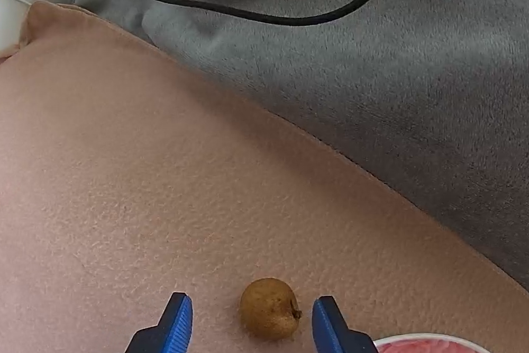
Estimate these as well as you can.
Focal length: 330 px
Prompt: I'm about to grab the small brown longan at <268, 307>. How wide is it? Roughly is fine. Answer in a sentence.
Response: I'd put it at 3 cm.

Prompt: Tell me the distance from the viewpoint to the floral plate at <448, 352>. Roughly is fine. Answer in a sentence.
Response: It's roughly 12 cm from the lens.

